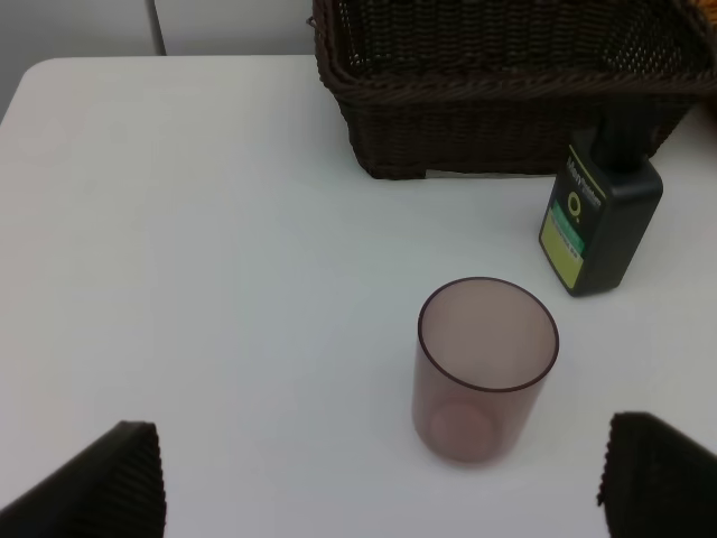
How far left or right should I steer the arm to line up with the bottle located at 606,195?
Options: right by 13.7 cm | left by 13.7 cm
right by 13.7 cm
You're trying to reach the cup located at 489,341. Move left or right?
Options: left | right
right
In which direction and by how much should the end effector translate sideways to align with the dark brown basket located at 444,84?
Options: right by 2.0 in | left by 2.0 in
right by 2.0 in
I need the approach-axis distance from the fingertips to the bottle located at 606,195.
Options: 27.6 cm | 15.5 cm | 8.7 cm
27.6 cm
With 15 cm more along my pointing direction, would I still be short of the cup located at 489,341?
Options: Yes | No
Yes
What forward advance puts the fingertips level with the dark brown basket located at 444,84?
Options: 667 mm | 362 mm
362 mm
